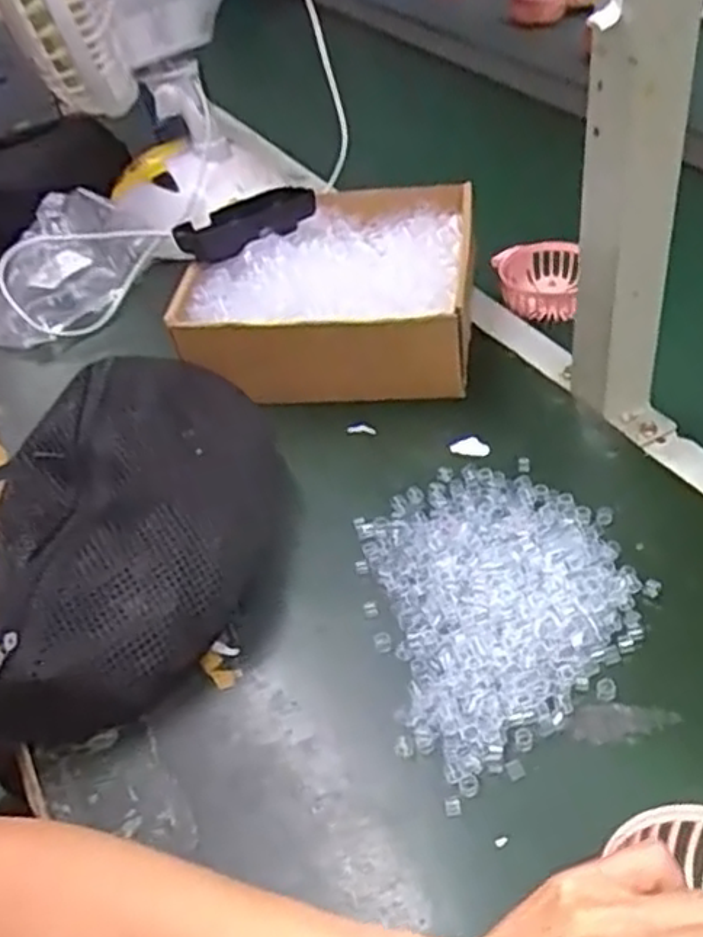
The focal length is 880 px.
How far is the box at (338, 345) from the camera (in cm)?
66.6
